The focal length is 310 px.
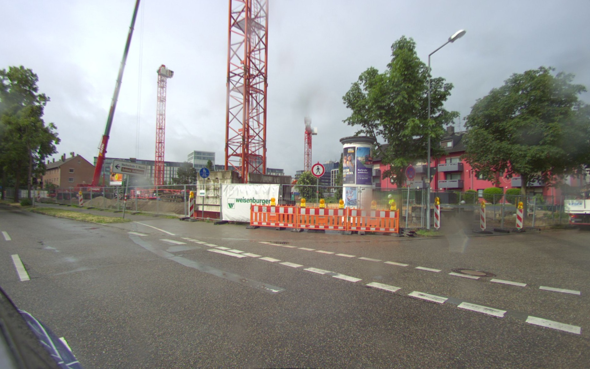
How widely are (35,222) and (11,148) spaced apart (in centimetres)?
2638

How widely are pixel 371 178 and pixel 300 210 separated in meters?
3.55

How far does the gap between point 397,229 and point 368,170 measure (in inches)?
110

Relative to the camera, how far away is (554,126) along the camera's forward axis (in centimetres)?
1823

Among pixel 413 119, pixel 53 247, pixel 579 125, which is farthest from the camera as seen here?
pixel 579 125

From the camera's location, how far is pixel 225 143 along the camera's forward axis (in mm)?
21184

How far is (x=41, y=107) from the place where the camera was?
33.7 metres

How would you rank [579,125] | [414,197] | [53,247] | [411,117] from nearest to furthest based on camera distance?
[53,247], [411,117], [414,197], [579,125]

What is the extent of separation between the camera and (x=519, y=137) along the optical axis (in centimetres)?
1946

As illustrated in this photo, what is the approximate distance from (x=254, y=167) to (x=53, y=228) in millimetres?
11683

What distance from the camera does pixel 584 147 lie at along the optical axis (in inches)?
734

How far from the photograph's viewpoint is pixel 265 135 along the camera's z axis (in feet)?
70.4

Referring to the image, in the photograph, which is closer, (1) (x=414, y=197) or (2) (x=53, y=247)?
(2) (x=53, y=247)

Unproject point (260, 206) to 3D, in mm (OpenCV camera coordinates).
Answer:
(-1347, 1023, 13787)

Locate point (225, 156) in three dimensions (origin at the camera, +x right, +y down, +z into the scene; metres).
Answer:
(-4.51, -1.81, 21.21)

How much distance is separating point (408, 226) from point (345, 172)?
160 inches

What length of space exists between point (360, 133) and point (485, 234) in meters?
7.72

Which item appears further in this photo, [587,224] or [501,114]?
[501,114]

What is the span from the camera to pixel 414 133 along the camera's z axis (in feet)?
44.4

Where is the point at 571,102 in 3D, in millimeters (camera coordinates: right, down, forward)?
(19039, -5334, 20747)

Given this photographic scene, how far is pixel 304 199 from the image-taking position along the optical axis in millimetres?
59004

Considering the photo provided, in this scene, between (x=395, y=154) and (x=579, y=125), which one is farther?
(x=579, y=125)

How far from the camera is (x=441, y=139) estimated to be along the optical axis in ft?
52.8
